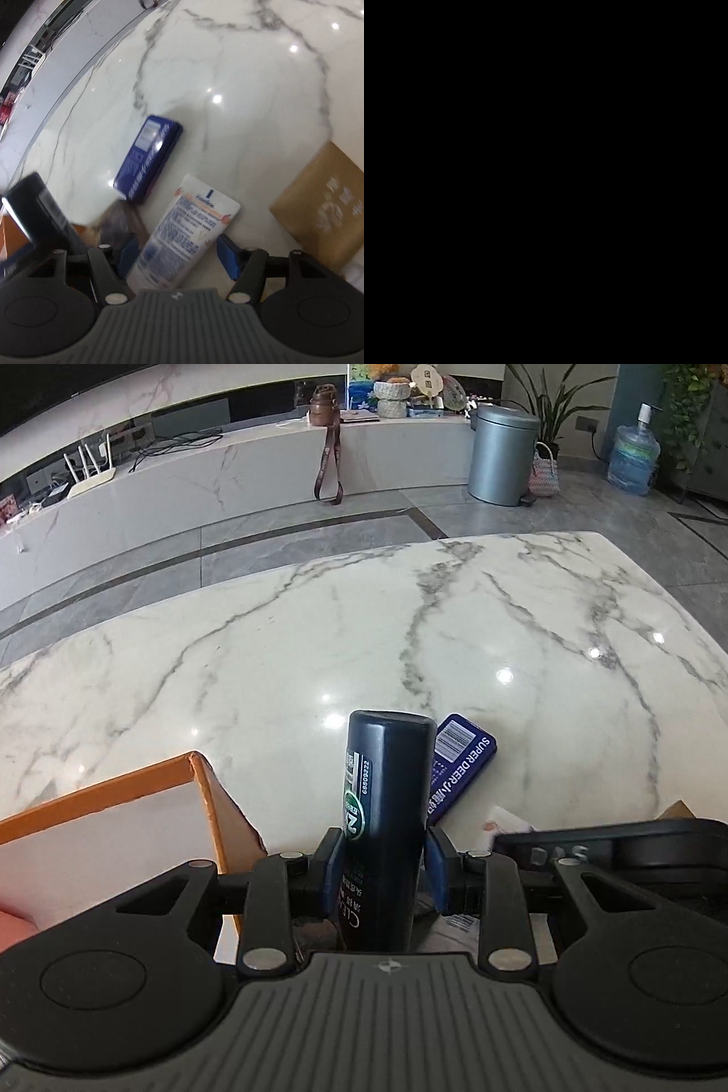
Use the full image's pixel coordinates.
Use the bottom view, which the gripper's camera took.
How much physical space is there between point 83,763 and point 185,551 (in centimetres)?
121.1

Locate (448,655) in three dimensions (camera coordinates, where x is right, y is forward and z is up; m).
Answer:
(0.071, 0.347, 0.062)

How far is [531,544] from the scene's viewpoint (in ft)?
1.548

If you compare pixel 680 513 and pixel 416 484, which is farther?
pixel 680 513

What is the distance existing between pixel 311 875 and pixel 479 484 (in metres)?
1.703

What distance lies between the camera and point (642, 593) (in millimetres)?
419

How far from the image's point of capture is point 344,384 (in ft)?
4.133

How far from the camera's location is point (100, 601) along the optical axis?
1.127 meters

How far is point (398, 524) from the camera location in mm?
1297

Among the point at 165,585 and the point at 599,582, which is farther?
the point at 165,585

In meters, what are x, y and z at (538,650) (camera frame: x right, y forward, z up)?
(0.157, 0.351, 0.072)

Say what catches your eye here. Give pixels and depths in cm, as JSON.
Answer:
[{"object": "orange box", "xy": [208, 806], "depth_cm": 14.3}]

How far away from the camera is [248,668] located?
1.125 ft

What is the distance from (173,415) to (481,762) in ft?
5.744

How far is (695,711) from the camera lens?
30.8 cm

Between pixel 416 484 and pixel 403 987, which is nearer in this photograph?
pixel 403 987

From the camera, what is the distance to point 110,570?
123.5 centimetres

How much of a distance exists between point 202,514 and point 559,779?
4.980 feet
